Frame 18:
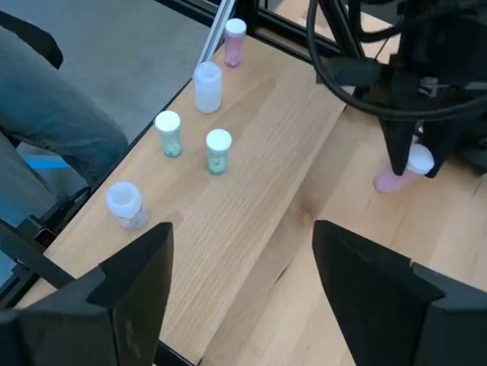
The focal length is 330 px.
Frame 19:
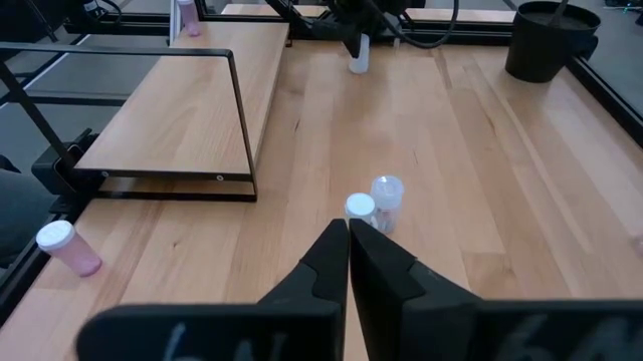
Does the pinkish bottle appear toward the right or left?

left

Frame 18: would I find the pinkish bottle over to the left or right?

right

